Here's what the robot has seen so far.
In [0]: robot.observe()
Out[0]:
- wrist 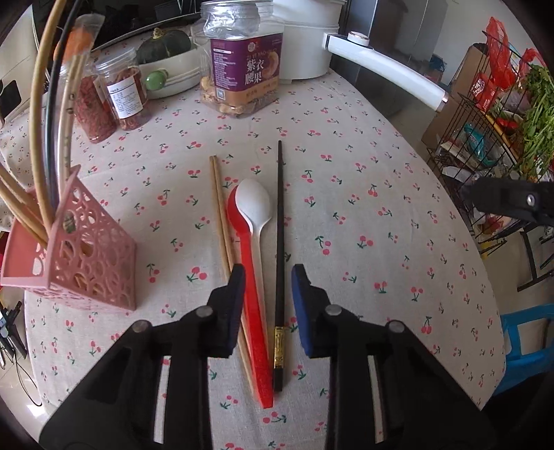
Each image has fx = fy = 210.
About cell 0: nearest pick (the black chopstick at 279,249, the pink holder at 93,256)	pink holder
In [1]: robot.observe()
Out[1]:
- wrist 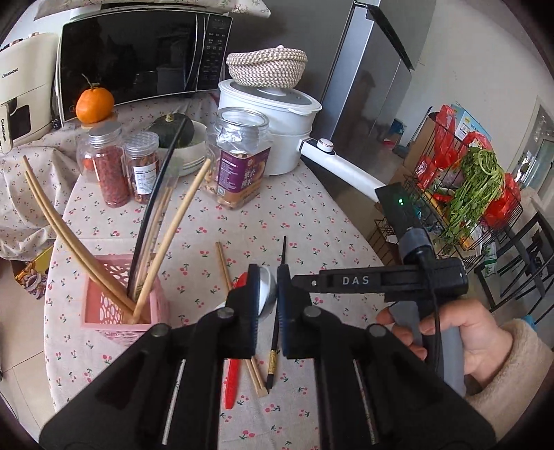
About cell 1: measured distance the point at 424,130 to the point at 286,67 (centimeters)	82.9
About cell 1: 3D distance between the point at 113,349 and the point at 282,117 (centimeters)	45.2
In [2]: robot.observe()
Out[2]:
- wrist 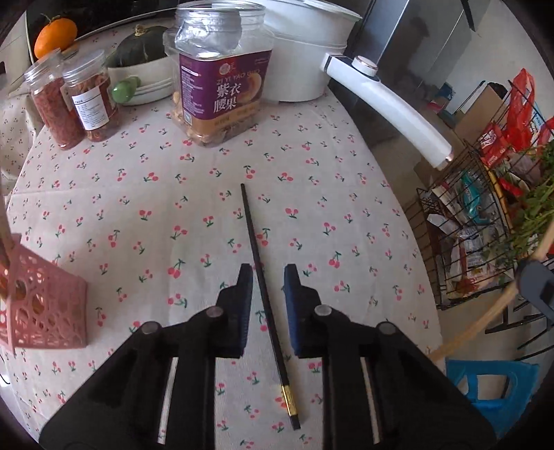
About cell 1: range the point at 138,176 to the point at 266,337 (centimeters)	30.8
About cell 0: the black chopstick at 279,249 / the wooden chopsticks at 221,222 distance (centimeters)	5.5
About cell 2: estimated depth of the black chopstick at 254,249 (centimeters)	19.1
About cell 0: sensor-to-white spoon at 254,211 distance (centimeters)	17.3
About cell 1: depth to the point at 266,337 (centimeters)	24.1
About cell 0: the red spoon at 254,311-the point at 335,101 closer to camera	red spoon at 254,311
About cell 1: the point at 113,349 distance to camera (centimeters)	17.0
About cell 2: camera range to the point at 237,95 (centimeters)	19.8
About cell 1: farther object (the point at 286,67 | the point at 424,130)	point at 424,130
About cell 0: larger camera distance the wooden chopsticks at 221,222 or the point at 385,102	point at 385,102
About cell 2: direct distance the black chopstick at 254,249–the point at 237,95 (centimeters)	16.0
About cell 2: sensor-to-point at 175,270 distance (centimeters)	16.9
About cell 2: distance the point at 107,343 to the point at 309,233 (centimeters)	22.4
